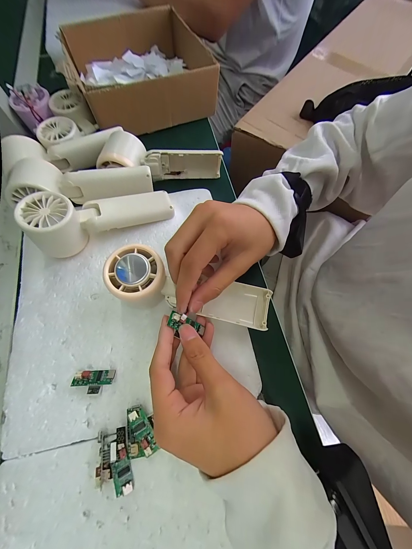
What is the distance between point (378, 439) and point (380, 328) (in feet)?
0.330

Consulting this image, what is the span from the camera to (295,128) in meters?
0.413

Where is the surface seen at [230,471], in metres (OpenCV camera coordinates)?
(0.016, 0.126, 0.137)

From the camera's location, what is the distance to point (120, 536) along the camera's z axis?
171 millimetres

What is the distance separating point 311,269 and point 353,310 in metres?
0.115

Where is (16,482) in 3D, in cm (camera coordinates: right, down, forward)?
(-16.2, 17.7, 18.1)

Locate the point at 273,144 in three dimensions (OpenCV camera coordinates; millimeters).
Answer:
(119, -232, 383)

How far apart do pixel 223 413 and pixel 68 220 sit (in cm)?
23.4

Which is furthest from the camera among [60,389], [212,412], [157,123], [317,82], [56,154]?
[317,82]

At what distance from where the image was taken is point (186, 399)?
0.593 feet

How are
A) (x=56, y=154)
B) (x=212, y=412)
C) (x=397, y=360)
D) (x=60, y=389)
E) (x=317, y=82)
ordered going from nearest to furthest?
(x=212, y=412) → (x=397, y=360) → (x=60, y=389) → (x=56, y=154) → (x=317, y=82)

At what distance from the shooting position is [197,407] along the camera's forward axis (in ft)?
0.520

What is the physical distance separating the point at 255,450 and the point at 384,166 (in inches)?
12.33

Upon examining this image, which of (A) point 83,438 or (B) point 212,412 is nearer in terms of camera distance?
(B) point 212,412

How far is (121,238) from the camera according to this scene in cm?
27.5

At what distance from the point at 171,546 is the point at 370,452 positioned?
18.3 cm

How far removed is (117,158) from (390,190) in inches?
13.26

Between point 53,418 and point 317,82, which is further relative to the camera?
point 317,82

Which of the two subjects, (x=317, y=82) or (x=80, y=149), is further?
(x=317, y=82)

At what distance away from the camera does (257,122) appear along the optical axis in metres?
0.404

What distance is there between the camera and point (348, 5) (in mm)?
1319

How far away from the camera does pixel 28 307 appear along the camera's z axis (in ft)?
0.786

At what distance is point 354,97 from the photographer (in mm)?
391
